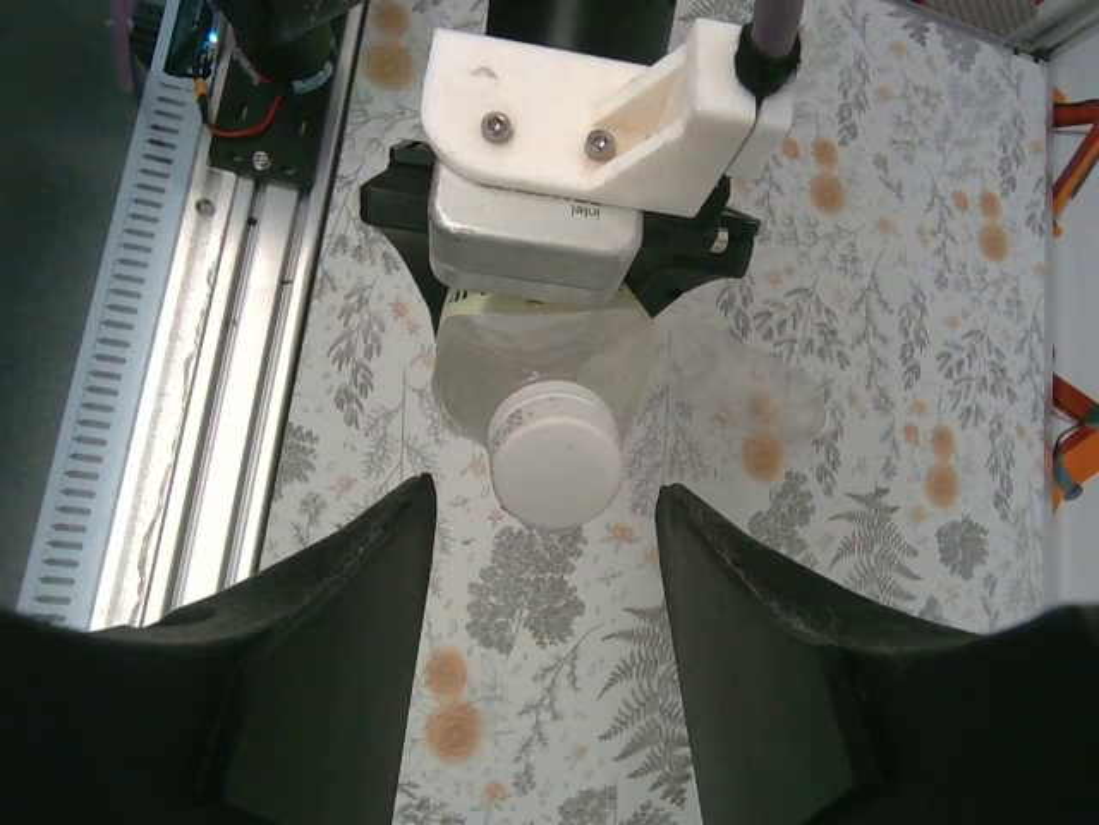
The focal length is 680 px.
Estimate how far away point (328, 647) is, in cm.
8.0
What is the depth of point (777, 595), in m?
0.084
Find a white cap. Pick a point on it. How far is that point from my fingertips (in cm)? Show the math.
Where the fingertips would meet: pixel (544, 496), depth ≈ 14.9 cm
White cap: pixel (555, 446), depth ≈ 14.5 cm
Forward = object depth − fingertip depth = 14.5 − 14.9 = -0.4 cm
Right of the fingertips ≈ 0.2 cm
Down from the fingertips ≈ -1.1 cm
Distance = √(forward² + right² + down²) = √((-0.4)² + 0.2² + (-1.1)²) = 1.2 cm
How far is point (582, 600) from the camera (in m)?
0.515
